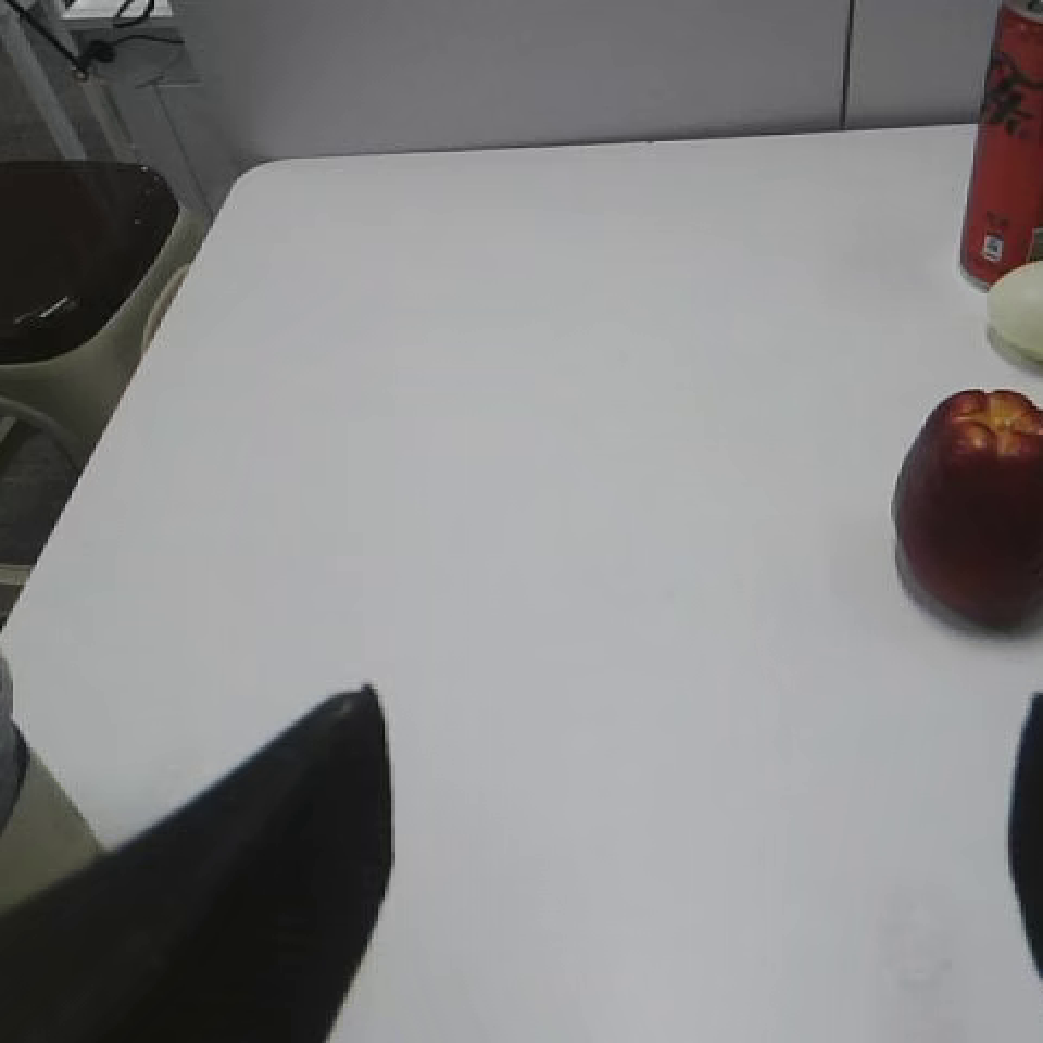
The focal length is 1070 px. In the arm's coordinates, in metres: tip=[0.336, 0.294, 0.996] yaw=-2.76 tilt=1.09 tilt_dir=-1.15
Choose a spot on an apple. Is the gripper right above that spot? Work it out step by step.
Apple: pixel (991, 505)
Going straight down, the gripper lands: below the picture
Gap right in the picture ~ 0.096 m
Gap up in the picture ~ 0.191 m
Picture right, in the arm's axes = (cos(yaw), sin(yaw)) = (cos(-2.76), sin(-2.76)) = (-0.928, -0.372)
Picture up, in the arm's axes = (-sin(yaw), cos(yaw)) = (0.372, -0.928)
Move = gap right * picture right + gap up * picture up = 0.096 * (-0.928, -0.372) + 0.191 * (0.372, -0.928) = (-0.018, -0.213) m
Goal = tip + move = (0.336, 0.294) + (-0.018, -0.213) = (0.318, 0.081) m
Length of the move = sqrt((-0.018)**2 + (-0.213)**2) = 0.214 m
Lined up (within 0.02 m)? 0.214 >= 0.02, so no
